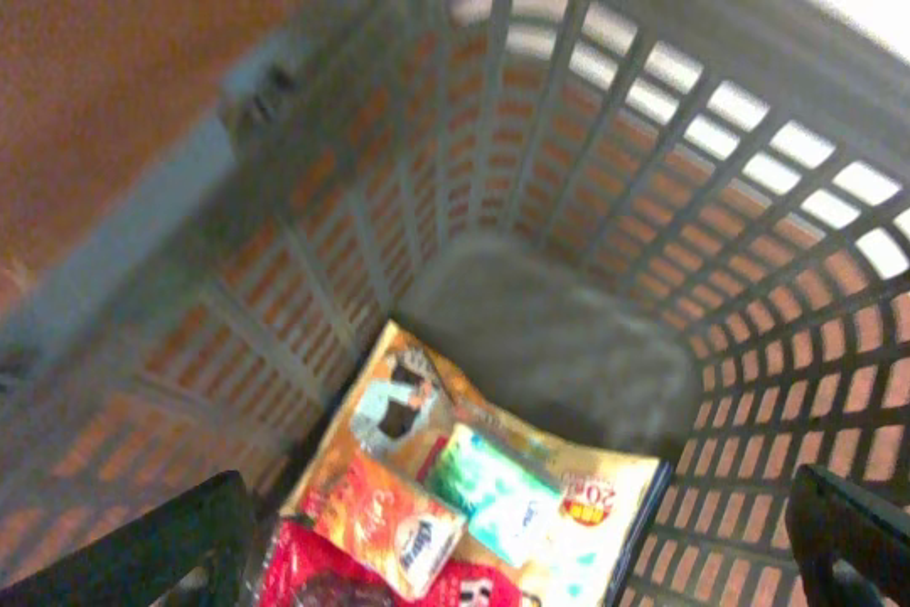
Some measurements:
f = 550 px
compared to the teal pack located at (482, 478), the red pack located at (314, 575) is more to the left in this shot.
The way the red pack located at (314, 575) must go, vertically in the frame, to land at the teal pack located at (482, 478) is up.
